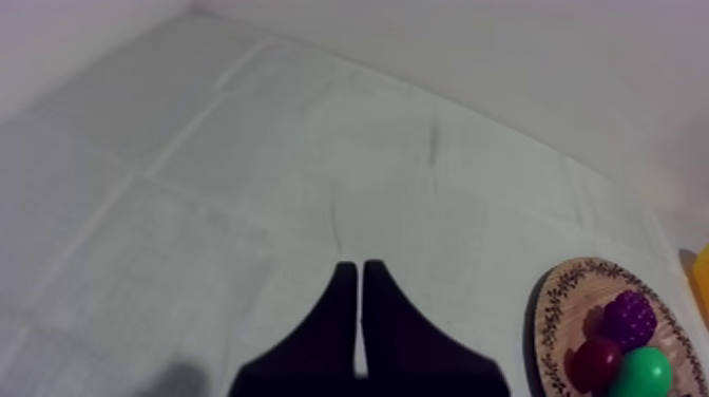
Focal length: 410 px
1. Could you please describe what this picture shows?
A dark two-fingered gripper is open over a pale, creased surface, with a patterned round plate of colourful fruit-like objects at the lower right and something yellow at the right edge.
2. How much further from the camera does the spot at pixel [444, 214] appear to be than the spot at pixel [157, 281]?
15.0 cm
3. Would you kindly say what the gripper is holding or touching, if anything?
Nothing; it is empty
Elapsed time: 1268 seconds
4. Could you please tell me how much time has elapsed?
1268 seconds
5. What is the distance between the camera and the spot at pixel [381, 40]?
63.3 cm
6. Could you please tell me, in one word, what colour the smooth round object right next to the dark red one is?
Green
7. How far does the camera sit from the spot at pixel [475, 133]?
60.4 cm
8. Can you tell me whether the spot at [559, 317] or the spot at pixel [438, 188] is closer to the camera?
the spot at [559, 317]
